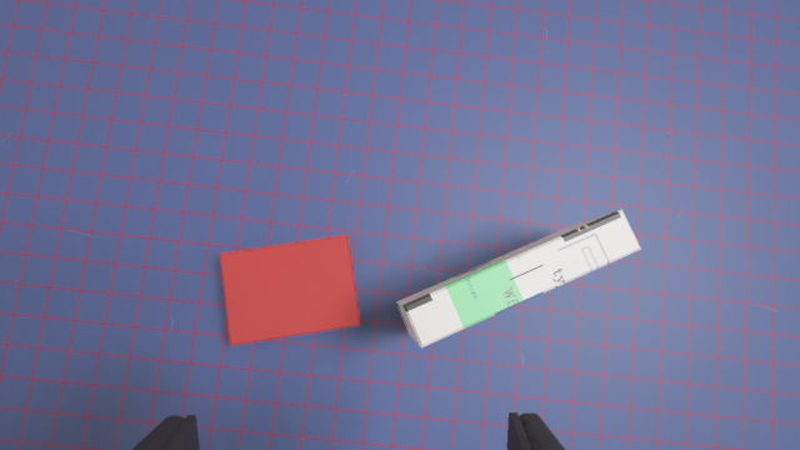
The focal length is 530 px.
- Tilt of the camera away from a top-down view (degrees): 8
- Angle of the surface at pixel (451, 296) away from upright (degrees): 90
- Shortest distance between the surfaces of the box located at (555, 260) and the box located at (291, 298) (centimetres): 1.6
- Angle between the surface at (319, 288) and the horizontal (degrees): 0
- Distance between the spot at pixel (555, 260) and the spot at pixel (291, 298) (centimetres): 10.9
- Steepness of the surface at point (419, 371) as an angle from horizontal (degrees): 0
